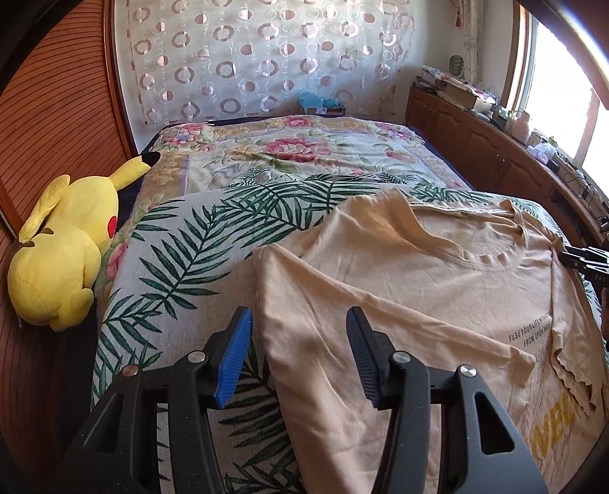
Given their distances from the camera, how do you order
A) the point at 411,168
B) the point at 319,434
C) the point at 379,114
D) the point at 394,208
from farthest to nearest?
the point at 379,114, the point at 411,168, the point at 394,208, the point at 319,434

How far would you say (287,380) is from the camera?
3.75 inches

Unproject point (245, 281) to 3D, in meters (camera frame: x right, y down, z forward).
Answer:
(-0.034, 0.017, 0.149)

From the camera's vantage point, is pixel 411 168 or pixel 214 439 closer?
pixel 214 439

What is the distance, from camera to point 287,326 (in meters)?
0.113

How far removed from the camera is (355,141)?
3.082ft

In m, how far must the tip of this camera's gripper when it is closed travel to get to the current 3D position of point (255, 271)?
0.044

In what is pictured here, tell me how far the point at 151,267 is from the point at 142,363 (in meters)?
0.073

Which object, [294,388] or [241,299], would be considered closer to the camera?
[294,388]

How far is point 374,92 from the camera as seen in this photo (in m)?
1.511

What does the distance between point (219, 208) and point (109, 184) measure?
0.413 meters

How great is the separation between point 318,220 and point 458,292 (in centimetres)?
12.5

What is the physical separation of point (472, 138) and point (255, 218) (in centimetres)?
165.5

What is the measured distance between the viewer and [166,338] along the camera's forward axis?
12.0 cm

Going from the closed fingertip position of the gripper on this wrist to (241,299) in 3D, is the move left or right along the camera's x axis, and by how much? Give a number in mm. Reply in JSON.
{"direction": "left", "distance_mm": 35}

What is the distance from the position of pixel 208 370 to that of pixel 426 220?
0.201m

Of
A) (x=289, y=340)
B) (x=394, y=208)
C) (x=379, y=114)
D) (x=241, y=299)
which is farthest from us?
(x=379, y=114)

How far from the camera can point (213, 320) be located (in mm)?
130

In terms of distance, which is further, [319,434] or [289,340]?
[289,340]

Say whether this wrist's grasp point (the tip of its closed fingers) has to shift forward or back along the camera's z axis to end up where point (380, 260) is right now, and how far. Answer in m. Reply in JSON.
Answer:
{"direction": "forward", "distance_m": 0.026}

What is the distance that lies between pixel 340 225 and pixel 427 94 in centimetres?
199.7

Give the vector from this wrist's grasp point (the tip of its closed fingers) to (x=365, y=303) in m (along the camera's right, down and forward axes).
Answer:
(0.039, -0.007, 0.001)

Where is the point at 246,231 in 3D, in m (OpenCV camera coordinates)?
(-0.040, -0.018, 0.177)

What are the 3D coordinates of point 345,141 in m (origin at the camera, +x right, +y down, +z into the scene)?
(0.204, -0.494, 0.923)

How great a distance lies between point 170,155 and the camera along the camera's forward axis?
2.493 feet

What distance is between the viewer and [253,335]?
0.406 ft

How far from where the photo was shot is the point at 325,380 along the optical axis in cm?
10.2
